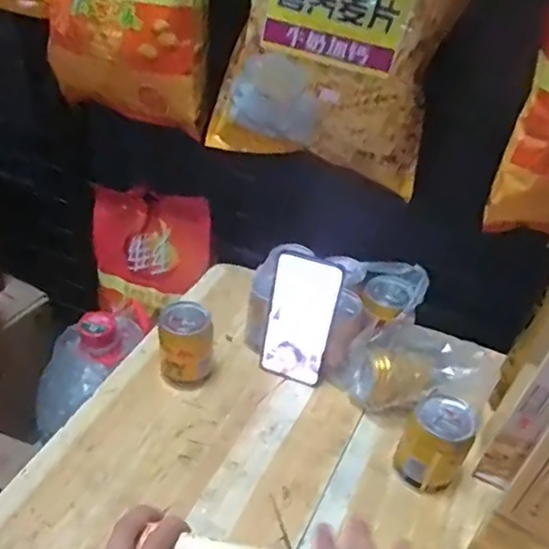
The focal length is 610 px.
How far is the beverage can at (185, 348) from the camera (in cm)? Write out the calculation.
Edges: (182, 299), (190, 388)
True span parallel to the image plane: about 10.8 cm
Span in the image = sqrt((190 - 182)^2 + (388 - 299)^2) = 89 px
Distance from the camera = focal length * true span / span in the image = 610 * 10.8 / 89 = 74.0 cm
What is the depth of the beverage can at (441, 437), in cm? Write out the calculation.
Edges: (457, 398), (413, 488)
True span parallel to the image plane: about 10.4 cm
Span in the image = sqrt((457 - 413)^2 + (488 - 398)^2) = 100 px
Distance from the camera = focal length * true span / span in the image = 610 * 10.4 / 100 = 63.4 cm
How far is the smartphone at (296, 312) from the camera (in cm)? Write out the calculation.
Edges: (313, 258), (283, 379)
True span parallel to the image plane: about 14.6 cm
Span in the image = sqrt((313 - 283)^2 + (379 - 258)^2) = 125 px
Distance from the camera = focal length * true span / span in the image = 610 * 14.6 / 125 = 71.2 cm
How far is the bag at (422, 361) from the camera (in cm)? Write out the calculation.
Edges: (344, 373), (501, 361)
True span parallel to the image plane: about 18.0 cm
Span in the image = sqrt((501 - 344)^2 + (373 - 361)^2) = 157 px
Distance from the camera = focal length * true span / span in the image = 610 * 18.0 / 157 = 69.9 cm
